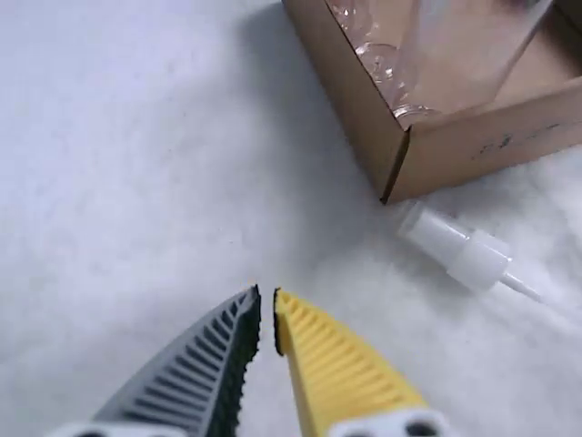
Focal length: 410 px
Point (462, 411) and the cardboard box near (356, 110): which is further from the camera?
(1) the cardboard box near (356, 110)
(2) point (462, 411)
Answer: (1)
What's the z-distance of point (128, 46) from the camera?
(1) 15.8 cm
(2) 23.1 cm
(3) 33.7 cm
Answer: (2)
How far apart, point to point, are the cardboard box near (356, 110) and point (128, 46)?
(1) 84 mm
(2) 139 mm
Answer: (2)
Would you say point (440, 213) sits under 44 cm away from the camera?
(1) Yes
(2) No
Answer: (1)
